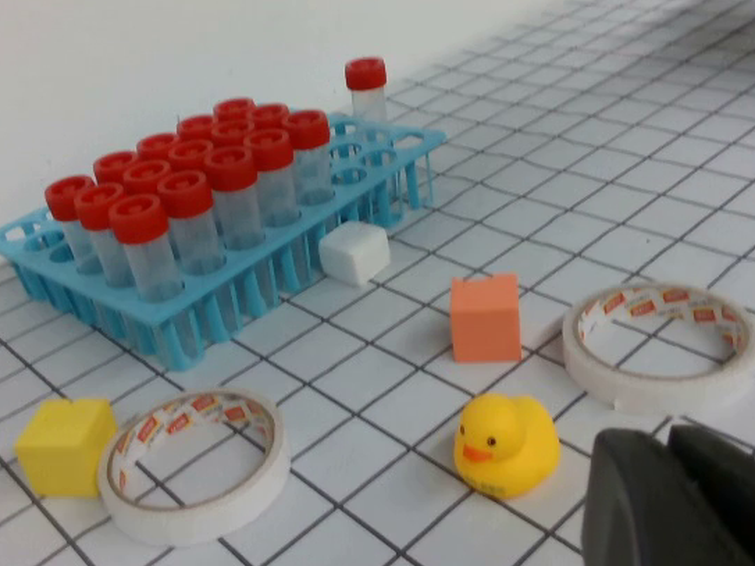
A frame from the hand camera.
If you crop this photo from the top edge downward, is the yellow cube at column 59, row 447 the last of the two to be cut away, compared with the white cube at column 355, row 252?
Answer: yes
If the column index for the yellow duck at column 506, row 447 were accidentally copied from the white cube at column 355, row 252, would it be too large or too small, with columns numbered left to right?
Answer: too small
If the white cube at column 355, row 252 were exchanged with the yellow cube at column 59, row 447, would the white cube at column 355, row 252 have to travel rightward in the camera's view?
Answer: no
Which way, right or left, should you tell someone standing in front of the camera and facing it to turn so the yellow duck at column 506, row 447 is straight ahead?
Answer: left
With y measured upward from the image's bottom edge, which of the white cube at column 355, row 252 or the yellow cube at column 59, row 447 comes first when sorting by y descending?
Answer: the white cube
